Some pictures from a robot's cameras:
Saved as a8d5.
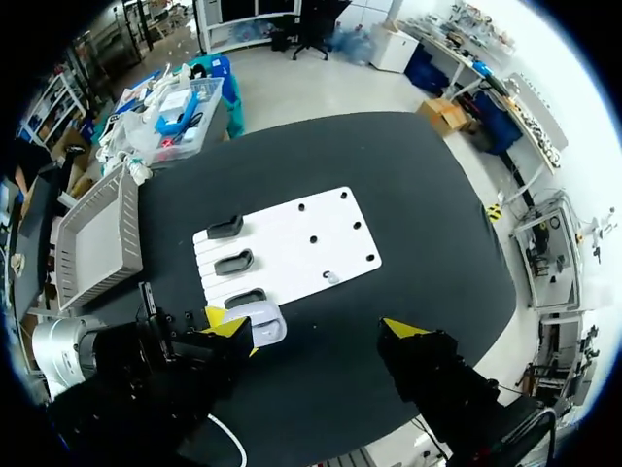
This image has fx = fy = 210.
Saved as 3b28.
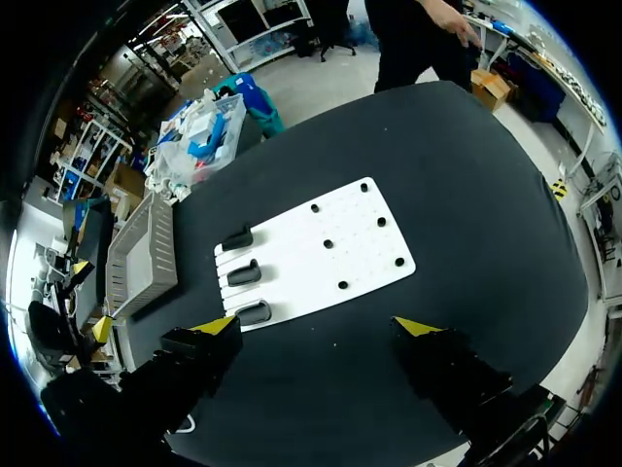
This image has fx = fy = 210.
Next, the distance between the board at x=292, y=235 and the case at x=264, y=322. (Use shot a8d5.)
Best guess: 19.9 cm.
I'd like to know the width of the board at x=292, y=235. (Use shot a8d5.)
Around 15.9 cm across.
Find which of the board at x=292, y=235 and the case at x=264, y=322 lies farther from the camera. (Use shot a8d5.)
The board is the more distant one.
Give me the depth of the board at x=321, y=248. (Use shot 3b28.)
That's 29.3 cm.
